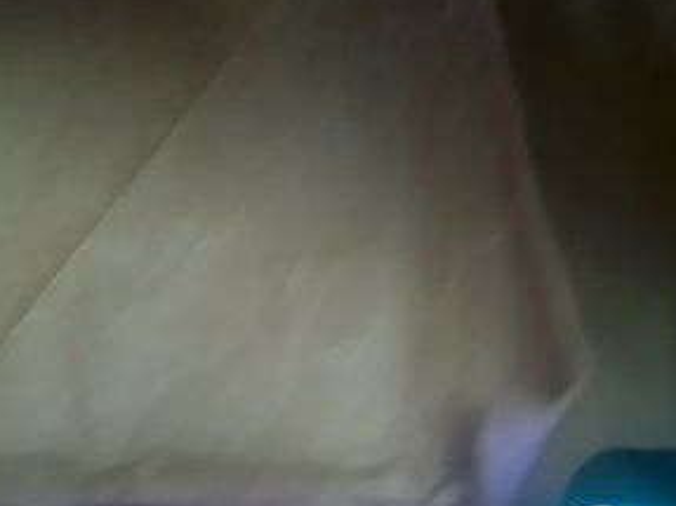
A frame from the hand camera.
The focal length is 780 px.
depth at pixel (x=651, y=111) (cm)	10.0
line length pixel (x=109, y=154) to pixel (x=526, y=311) (cm)	5.2
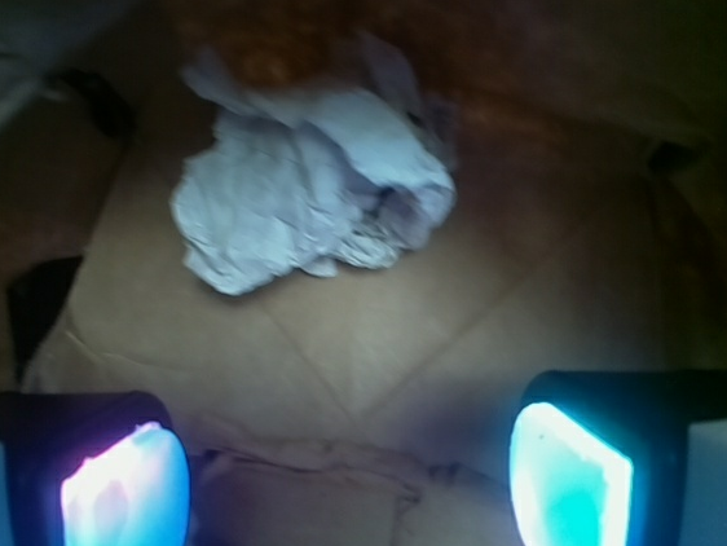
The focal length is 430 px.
depth at pixel (x=215, y=369) (cm)	10.6
line length pixel (x=216, y=149) to pixel (x=444, y=330) (cm)	7.0
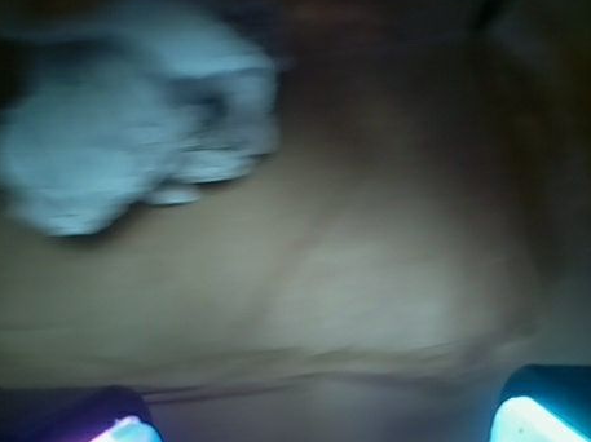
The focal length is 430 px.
depth at pixel (x=189, y=399) (cm)	10.1
line length pixel (x=248, y=153) to pixel (x=129, y=101) (cm)	3.3
